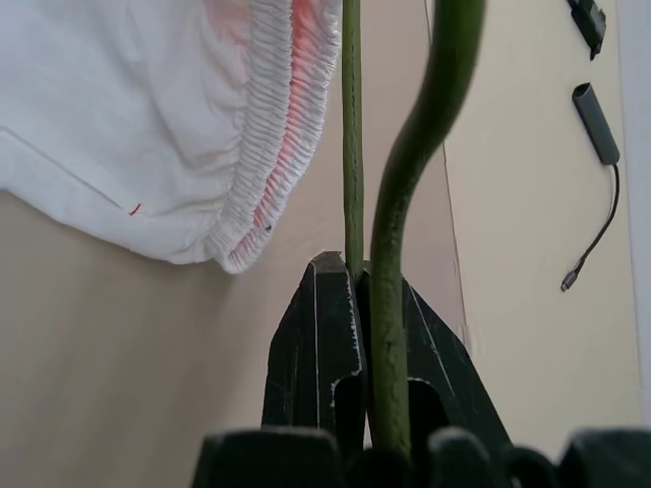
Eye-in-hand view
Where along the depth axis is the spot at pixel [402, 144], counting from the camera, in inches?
roughly 2.6 in
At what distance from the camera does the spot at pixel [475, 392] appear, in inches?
roughly 2.4 in
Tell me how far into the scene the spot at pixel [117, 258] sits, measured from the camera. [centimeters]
roughly 16.2 cm
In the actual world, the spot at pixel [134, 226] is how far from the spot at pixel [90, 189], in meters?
roughly 0.021 m
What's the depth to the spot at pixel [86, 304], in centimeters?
roughly 15.7 cm
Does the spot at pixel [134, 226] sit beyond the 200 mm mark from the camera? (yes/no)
no
